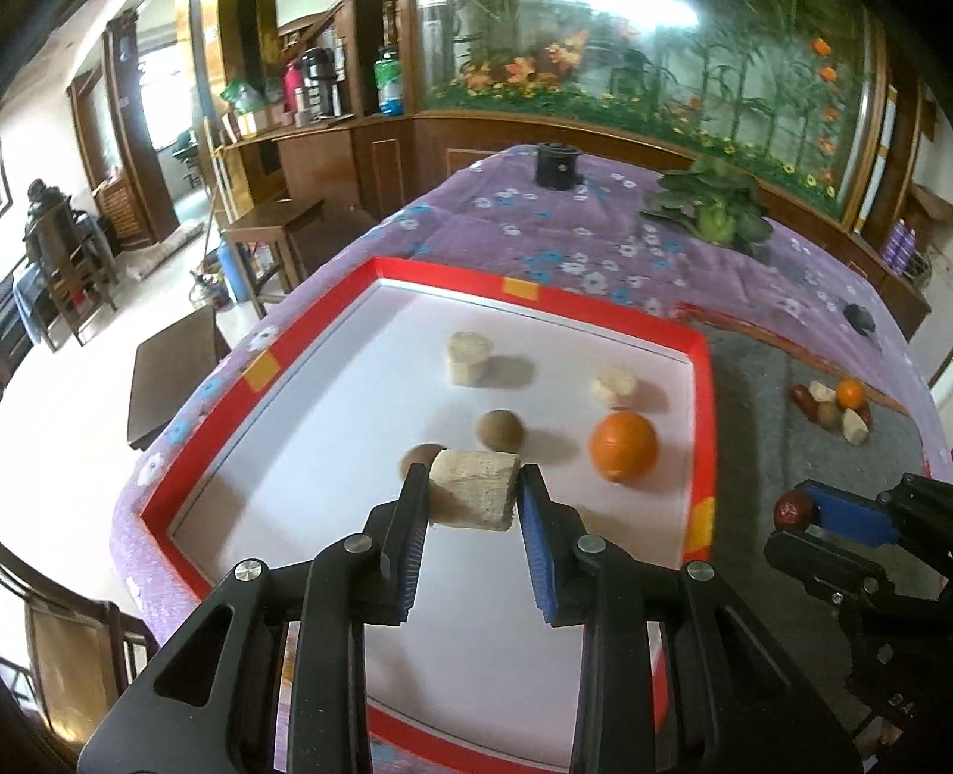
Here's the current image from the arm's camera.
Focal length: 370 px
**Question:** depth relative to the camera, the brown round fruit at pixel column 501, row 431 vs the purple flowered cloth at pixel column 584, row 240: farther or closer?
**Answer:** Closer

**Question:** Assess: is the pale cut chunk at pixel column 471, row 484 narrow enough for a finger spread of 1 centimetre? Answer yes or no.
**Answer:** No

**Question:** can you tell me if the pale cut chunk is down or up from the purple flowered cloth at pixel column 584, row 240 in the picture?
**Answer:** Down

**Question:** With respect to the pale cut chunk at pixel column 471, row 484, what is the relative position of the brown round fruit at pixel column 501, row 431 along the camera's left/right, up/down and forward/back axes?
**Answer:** Right by 1.4 centimetres, up by 0.9 centimetres and forward by 6.7 centimetres

